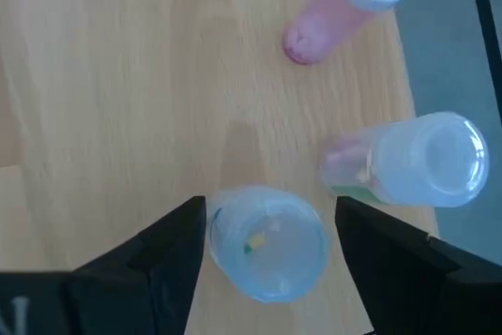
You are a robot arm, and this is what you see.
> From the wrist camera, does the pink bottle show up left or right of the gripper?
right
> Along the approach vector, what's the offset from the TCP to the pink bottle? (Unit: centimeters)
3.8
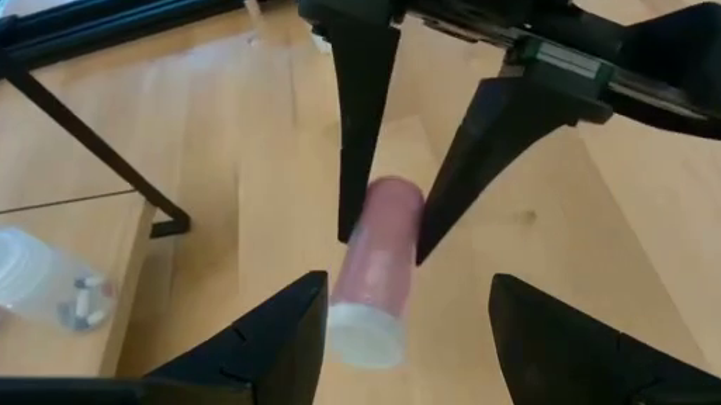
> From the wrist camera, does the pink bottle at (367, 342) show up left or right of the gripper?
left
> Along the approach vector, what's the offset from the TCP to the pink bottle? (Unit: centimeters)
1.0
